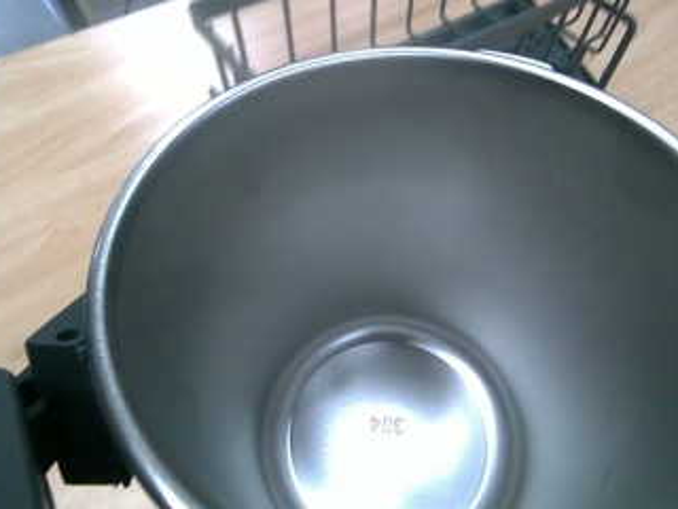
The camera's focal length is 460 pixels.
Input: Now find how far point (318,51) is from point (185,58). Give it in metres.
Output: Around 0.101 m, point to point.
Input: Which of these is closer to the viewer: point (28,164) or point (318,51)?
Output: Point (28,164), by the look of it.
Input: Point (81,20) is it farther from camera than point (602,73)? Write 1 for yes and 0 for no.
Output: 1
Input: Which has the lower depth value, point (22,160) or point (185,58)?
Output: Point (22,160) is closer.
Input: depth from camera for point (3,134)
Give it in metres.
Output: 0.313 m.
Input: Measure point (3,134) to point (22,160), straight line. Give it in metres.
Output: It comes to 0.031 m.
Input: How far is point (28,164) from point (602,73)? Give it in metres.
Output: I'd say 0.381 m.
